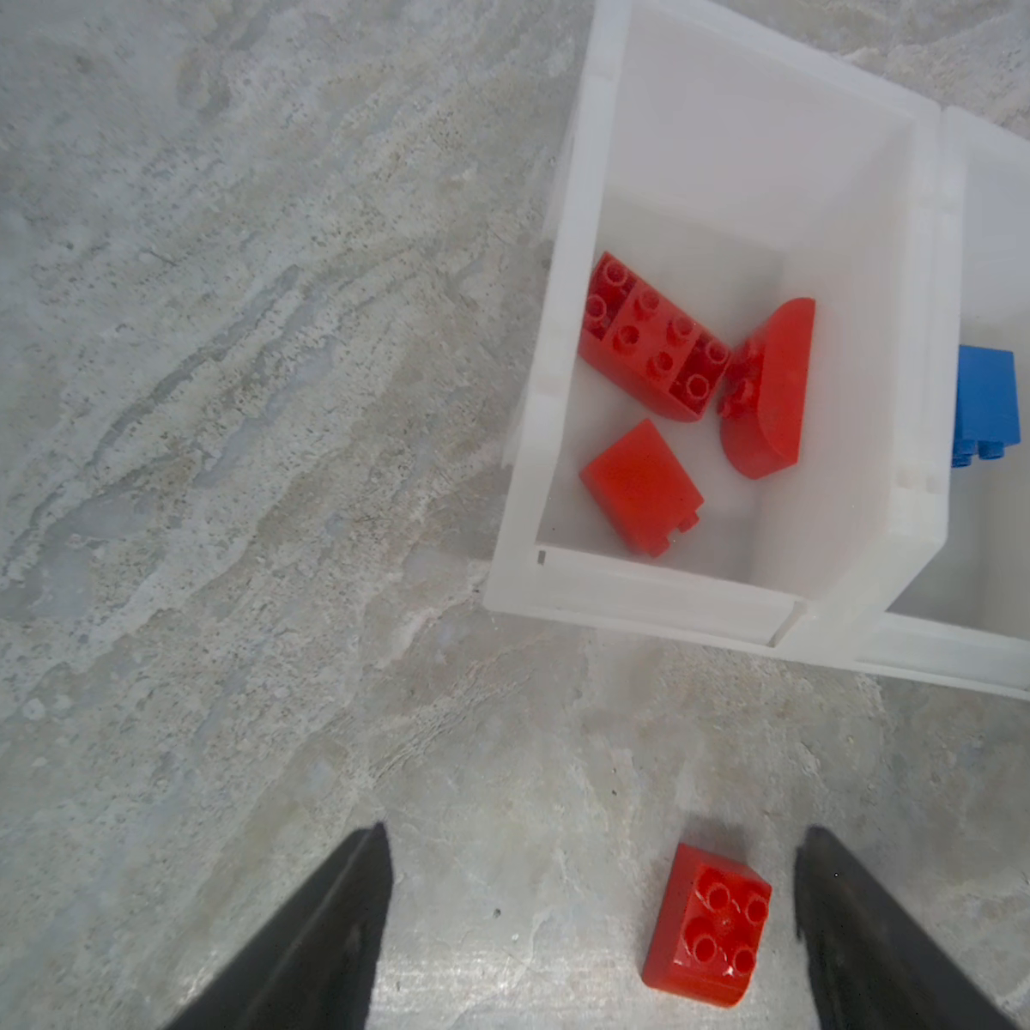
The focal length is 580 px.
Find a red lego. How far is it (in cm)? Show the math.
Position in the image: (716, 903)
Edge pixels: (659, 913), (759, 942)
Span in the image = √((759 − 659)² + (942 − 913)²) = 104 px
Real span ≈ 3.7 cm
Depth = focal length × real span ÷ span in the image = 580 × 3.7 ÷ 104 = 20.6 cm
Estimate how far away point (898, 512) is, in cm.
17.4
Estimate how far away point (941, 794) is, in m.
0.259
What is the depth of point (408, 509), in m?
0.215
